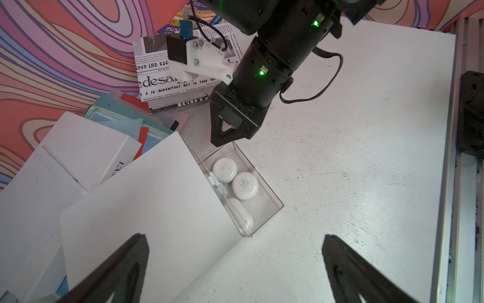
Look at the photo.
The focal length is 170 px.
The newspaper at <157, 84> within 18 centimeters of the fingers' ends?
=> No.
